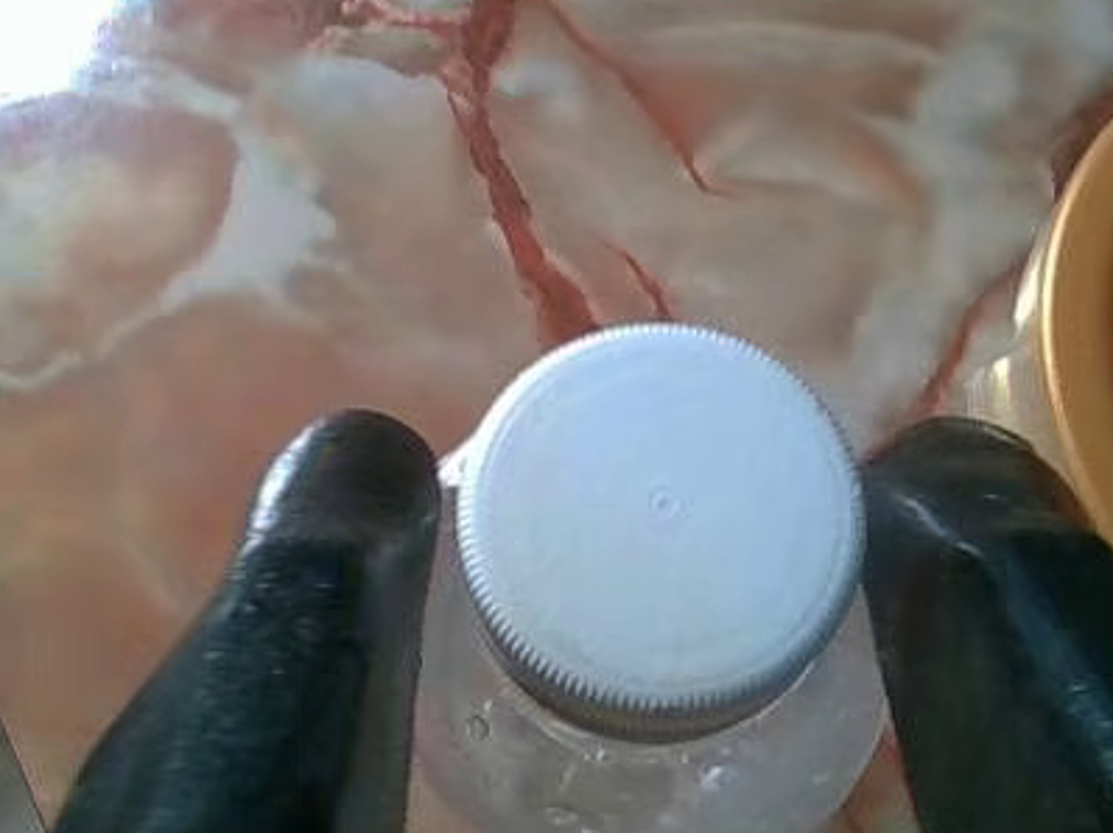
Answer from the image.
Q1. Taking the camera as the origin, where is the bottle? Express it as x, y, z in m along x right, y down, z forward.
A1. (0.006, 0.023, 0.087)

